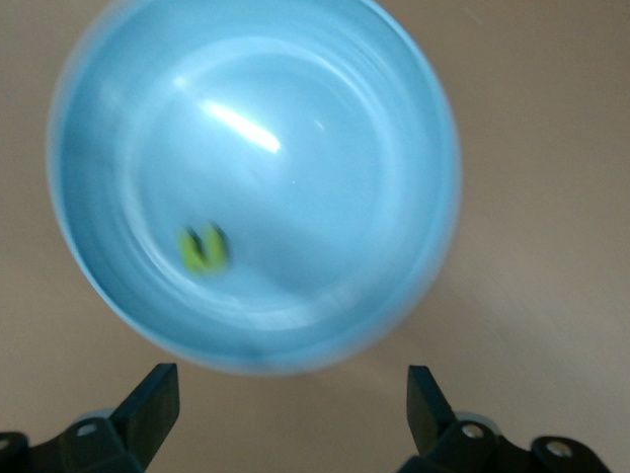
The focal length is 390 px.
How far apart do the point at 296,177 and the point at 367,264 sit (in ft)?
0.20

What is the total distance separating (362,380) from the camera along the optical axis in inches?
9.22

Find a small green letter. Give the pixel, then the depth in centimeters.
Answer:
(204, 248), 21.9 centimeters

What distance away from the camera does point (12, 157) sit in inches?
8.64

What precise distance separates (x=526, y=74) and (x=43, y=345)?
0.32 m

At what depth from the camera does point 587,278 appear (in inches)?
8.89

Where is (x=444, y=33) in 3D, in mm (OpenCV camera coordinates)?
(69, -109, 210)

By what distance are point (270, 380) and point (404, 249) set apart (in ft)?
0.37

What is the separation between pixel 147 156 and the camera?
212mm

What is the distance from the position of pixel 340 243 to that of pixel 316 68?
0.09 m

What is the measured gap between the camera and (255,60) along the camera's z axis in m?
0.20

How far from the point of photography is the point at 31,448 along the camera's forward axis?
0.10 m

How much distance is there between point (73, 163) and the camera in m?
0.20

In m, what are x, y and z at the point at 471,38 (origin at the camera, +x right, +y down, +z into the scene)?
(0.084, -0.106, 0.210)

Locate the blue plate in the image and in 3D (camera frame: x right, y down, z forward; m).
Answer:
[324,125], at (0.005, -0.060, 0.211)

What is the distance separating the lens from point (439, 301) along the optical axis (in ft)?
0.75

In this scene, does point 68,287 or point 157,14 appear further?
point 68,287

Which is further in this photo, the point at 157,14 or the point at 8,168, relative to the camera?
the point at 8,168

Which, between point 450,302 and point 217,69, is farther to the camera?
point 450,302
